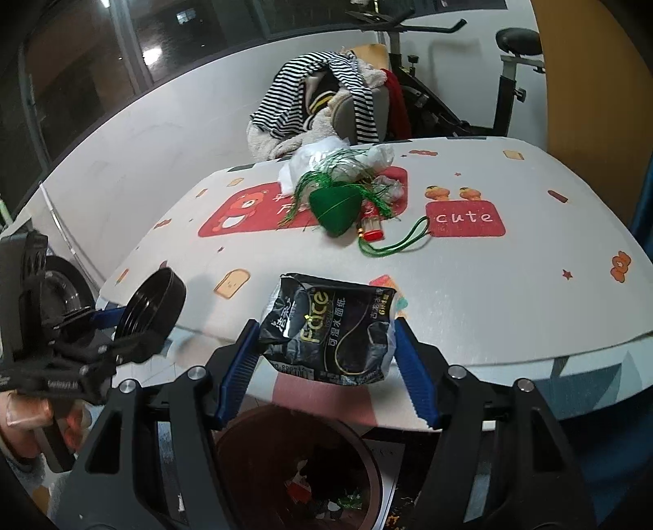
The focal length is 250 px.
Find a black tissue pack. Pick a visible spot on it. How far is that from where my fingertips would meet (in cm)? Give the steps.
Where the fingertips would meet: pixel (328, 330), depth: about 12.9 cm
Black tissue pack: pixel (331, 330), depth: about 10.7 cm
Ahead = object depth - fingertip depth = 10.7 - 12.9 = -2.2 cm
Right of the fingertips: about 0.1 cm
Down from the fingertips: about -0.6 cm
Straight-line distance = sqrt(ahead^2 + right^2 + down^2) = sqrt((-2.2)^2 + 0.1^2 + (-0.6)^2) = 2.3 cm
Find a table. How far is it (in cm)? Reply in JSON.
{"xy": [510, 294], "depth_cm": 17.0}
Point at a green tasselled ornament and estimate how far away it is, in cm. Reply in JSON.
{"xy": [337, 210], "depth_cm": 26.9}
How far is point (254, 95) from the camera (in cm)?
100.8
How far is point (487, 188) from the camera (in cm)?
29.1
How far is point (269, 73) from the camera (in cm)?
98.1
